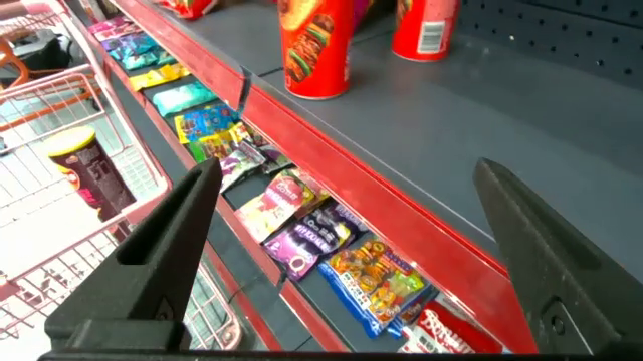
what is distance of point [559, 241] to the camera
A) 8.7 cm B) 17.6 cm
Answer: A
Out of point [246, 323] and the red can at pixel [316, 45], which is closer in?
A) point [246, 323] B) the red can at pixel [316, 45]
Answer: B
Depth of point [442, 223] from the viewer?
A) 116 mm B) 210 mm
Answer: B
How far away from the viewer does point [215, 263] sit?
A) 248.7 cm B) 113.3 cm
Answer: B
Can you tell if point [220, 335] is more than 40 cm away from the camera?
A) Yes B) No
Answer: A
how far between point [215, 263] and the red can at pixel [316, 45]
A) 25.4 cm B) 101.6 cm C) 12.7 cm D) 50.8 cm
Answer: B
